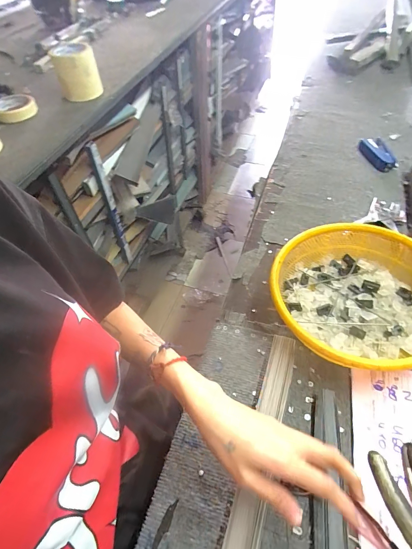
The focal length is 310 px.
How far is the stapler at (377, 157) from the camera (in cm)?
71.0
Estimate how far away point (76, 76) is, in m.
0.66
